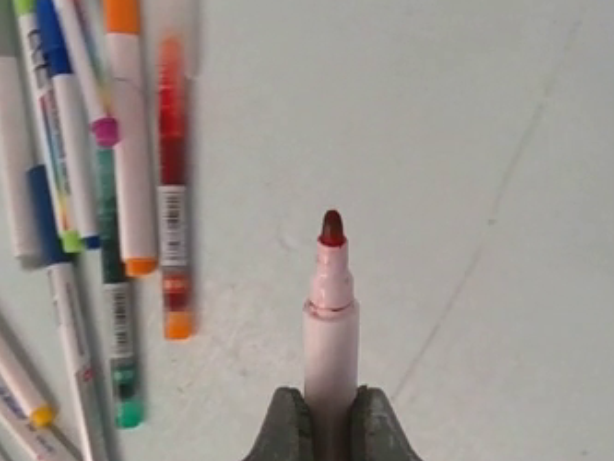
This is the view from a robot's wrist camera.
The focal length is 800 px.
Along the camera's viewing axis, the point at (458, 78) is two hundred fifty millimetres out.
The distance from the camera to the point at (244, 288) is two hundred ninety-four millimetres.
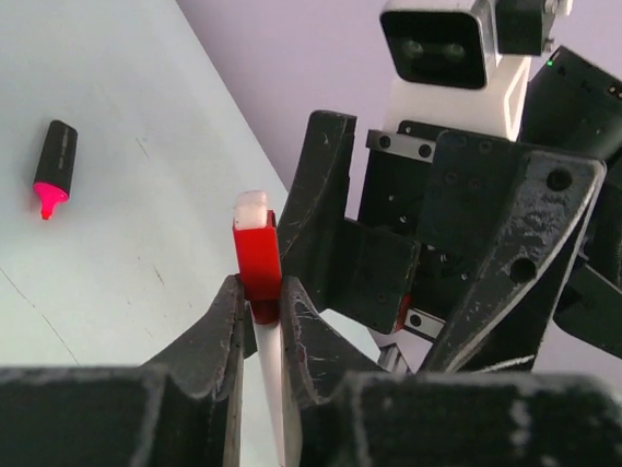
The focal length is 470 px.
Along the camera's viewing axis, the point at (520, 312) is one hundred eighty millimetres out.
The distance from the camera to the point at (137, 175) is four hundred forty-one millimetres.
